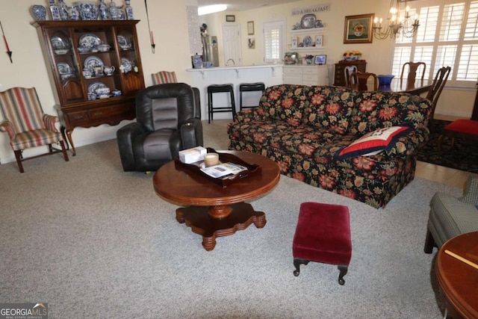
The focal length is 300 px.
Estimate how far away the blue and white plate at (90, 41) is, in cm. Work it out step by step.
Edges: (78, 42), (102, 41)
Real size ≈ 36.4 cm
Size in pixels = sqrt((102 - 78)^2 + (42 - 41)^2) = 24 px
Depth = focal length * real size / size in pixels = 300 * 36.4 / 24 = 455.0 cm
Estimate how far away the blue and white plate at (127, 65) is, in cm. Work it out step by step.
Edges: (125, 57), (125, 73)
Real size ≈ 26.2 cm
Size in pixels = 73 - 57 = 16 px
Depth = focal length * real size / size in pixels = 300 * 26.2 / 16 = 491.2 cm
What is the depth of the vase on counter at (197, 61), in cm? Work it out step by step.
Edges: (196, 52), (197, 68)
Real size ≈ 33.0 cm
Size in pixels = sqrt((197 - 196)^2 + (68 - 52)^2) = 16 px
Depth = focal length * real size / size in pixels = 300 * 33.0 / 16 = 618.8 cm
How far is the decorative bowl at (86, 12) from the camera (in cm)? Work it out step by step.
Edges: (75, 6), (96, 6)
Real size ≈ 31.6 cm
Size in pixels = 96 - 75 = 21 px
Depth = focal length * real size / size in pixels = 300 * 31.6 / 21 = 451.4 cm
